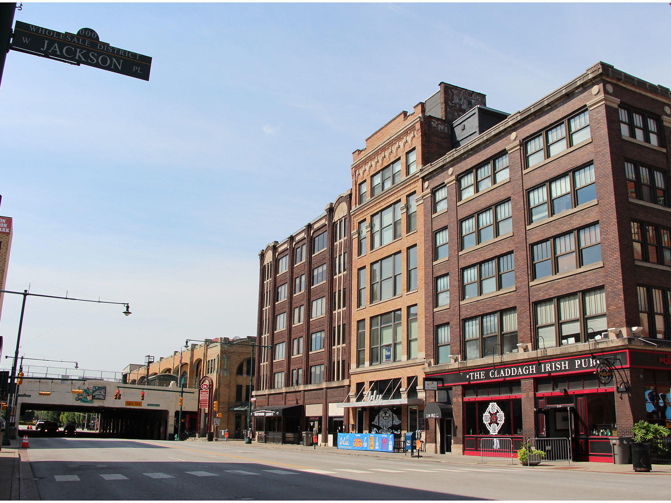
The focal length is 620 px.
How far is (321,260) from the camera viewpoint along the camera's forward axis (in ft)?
182

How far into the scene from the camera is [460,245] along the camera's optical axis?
1466 inches

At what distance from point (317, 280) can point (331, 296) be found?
3.64 metres

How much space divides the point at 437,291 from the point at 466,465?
14771 millimetres

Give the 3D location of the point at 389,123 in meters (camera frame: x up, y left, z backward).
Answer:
(9.65, -4.08, -46.53)

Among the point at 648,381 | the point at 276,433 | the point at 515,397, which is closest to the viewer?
the point at 648,381

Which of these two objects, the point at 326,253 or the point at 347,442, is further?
the point at 326,253

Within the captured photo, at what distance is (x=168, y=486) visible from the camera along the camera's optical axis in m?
14.9

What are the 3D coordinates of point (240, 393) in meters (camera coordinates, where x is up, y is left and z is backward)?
(-17.87, 12.02, -77.59)

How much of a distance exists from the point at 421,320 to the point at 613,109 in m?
17.0

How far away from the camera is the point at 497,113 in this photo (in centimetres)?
4108

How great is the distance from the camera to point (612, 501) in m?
12.1

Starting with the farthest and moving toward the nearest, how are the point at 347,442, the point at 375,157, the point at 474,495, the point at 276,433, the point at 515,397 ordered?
the point at 276,433 → the point at 375,157 → the point at 347,442 → the point at 515,397 → the point at 474,495

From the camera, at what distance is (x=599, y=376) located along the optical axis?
2649 cm

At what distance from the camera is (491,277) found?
34.7 m

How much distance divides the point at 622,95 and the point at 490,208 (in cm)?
903

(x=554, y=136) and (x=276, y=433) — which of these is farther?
(x=276, y=433)

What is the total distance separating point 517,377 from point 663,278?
8.20 meters

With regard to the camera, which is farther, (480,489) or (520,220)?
(520,220)

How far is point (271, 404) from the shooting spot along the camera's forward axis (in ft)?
200

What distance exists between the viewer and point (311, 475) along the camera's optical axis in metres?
18.2

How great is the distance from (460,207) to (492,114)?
7.56 m

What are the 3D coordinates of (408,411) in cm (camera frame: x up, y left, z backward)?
(-1030, -469, -3976)
